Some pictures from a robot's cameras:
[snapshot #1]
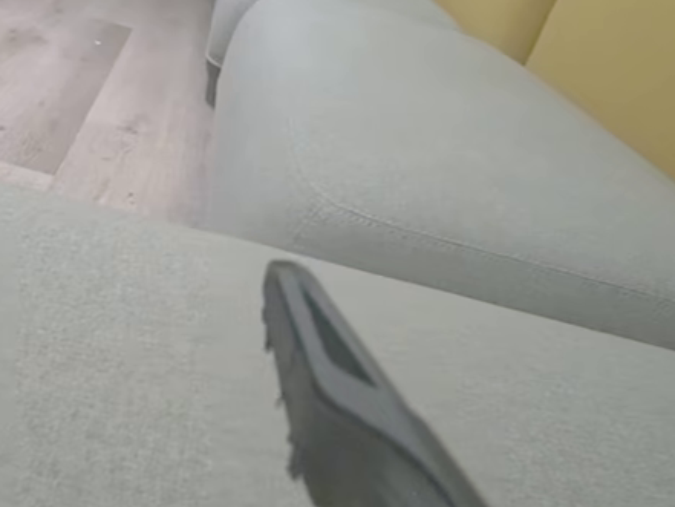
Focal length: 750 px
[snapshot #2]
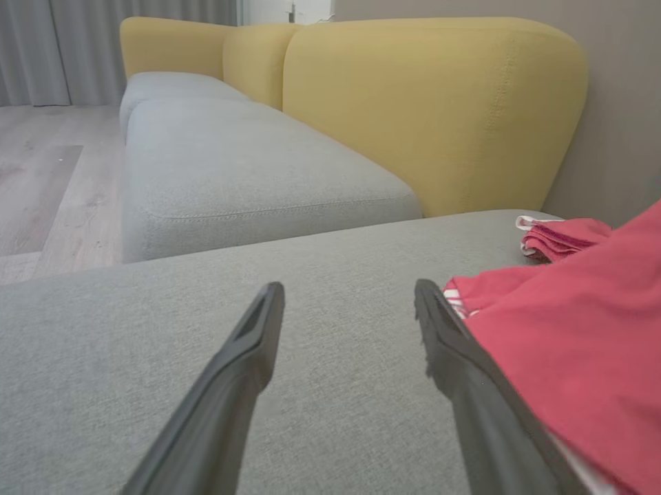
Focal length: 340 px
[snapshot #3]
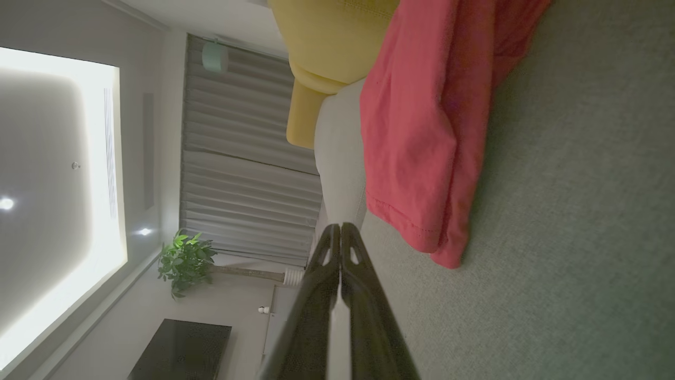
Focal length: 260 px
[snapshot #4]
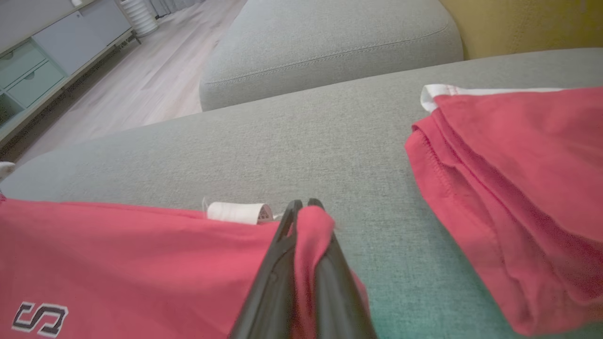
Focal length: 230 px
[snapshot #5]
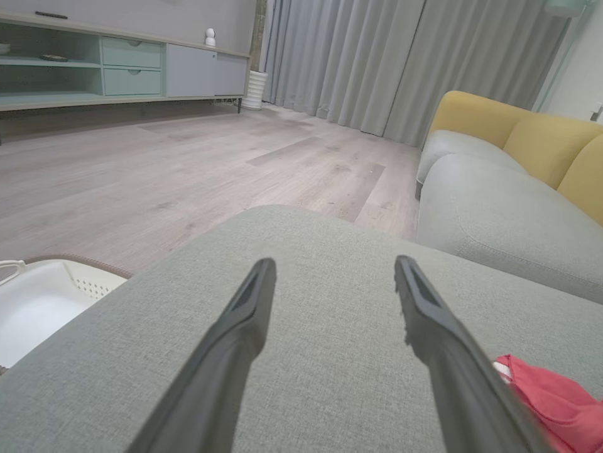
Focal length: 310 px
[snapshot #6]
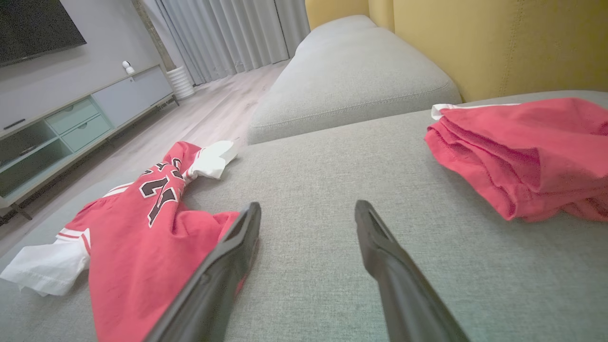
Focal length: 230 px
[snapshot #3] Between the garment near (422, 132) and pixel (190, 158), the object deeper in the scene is pixel (190, 158).
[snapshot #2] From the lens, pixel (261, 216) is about 56 centimeters away.
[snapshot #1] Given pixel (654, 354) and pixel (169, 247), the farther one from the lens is pixel (654, 354).
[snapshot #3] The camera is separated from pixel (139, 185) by 321 centimeters.
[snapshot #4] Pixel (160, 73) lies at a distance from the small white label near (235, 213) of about 201 centimeters.
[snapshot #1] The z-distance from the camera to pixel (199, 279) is 42 centimeters.
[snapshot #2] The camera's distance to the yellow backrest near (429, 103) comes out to 73 centimeters.
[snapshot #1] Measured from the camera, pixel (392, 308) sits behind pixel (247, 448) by 16 centimeters.
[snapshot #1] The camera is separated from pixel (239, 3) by 180 centimeters.
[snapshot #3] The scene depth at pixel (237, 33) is 248 centimeters.
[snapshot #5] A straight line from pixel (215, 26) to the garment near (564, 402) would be 345 centimeters long.
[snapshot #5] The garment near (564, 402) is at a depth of 18 centimeters.
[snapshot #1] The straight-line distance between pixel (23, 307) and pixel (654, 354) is 40 centimeters.
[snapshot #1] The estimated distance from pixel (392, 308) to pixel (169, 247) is 14 centimeters.
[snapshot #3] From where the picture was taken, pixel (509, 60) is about 17 centimeters away.
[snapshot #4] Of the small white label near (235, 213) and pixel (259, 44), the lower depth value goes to the small white label near (235, 213).
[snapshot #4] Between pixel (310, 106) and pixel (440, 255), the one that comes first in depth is pixel (440, 255).
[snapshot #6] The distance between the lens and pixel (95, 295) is 19 centimeters.
